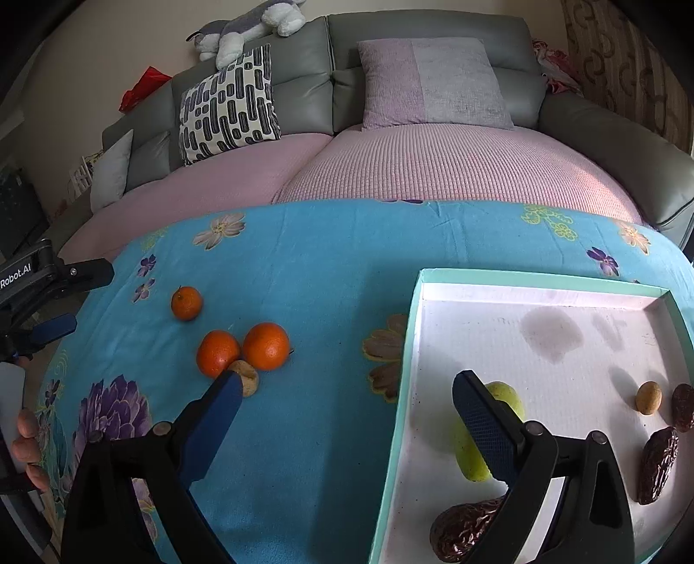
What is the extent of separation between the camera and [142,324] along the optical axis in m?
0.247

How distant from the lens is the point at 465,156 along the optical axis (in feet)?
1.230

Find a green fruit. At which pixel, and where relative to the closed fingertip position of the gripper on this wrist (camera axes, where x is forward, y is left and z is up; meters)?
(503, 393), offset (-0.017, -0.079, -0.012)

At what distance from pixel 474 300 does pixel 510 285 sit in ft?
0.104

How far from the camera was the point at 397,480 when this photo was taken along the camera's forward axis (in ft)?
0.402

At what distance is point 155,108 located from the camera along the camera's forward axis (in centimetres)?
81.3

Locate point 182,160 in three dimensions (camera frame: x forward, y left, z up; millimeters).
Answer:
(721, 580, 490)

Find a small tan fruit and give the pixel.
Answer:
(649, 398)

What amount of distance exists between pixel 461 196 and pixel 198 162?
80.7cm

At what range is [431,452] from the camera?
130 mm

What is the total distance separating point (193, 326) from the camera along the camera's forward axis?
0.764 feet

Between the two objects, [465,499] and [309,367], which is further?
[309,367]

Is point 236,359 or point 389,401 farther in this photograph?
point 236,359

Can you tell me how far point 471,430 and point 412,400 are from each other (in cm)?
6.7

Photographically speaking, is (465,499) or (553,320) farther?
(553,320)

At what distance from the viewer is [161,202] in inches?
21.39

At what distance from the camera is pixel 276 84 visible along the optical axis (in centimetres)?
71.3

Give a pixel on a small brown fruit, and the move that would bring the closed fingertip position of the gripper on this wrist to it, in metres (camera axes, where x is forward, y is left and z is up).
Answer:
(248, 378), offset (0.041, 0.069, -0.019)

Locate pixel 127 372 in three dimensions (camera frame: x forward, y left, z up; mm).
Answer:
(202, 231, -78)

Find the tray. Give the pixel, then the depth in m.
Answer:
(408, 347), 0.148 m

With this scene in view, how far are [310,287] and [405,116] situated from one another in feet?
1.865
